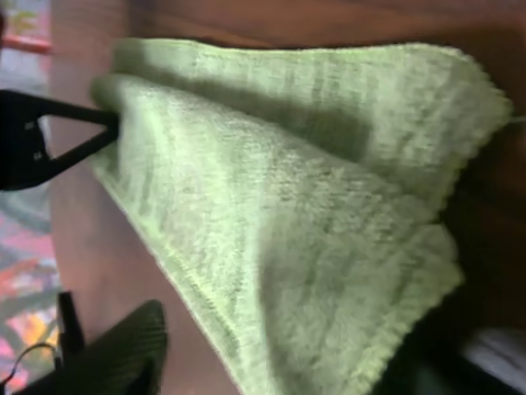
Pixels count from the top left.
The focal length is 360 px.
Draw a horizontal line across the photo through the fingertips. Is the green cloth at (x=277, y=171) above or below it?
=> In the photo, the green cloth at (x=277, y=171) is above the fingertips.
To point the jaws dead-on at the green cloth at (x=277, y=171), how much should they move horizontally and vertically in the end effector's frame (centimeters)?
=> The gripper should go 0.4 centimeters to the right and 3.8 centimeters up.
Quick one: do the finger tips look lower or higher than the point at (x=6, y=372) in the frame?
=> In the frame, the finger tips appear higher than the point at (x=6, y=372).
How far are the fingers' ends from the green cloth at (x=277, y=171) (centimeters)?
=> I'd put it at 4.1 centimeters.
